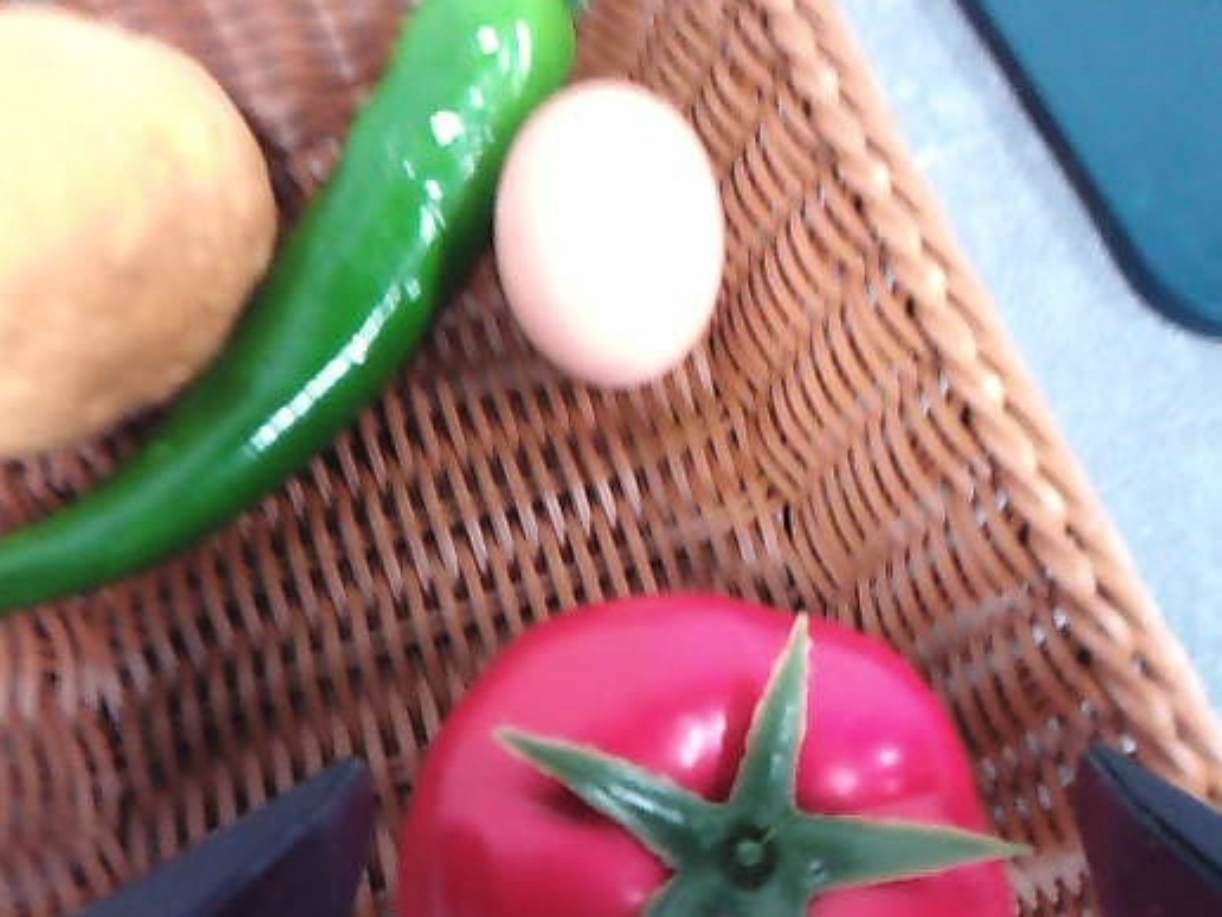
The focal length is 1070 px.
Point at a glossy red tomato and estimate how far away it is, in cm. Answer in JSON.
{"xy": [711, 863], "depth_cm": 12.6}
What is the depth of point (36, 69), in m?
0.168
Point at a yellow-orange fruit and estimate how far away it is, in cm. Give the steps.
Position in the image: (93, 226)
Edges: (116, 24), (116, 425)
Size in pixels = 425 - 24 = 401 px
Physical size ≈ 6.8 cm
Depth = focal length * physical size / size in pixels = 1070 * 6.8 / 401 = 18.1 cm
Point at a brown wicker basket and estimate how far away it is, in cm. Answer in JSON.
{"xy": [903, 427], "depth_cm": 18.6}
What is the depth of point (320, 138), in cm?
23.5
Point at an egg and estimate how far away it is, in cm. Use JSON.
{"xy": [609, 231], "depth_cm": 19.6}
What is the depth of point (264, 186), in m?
0.197
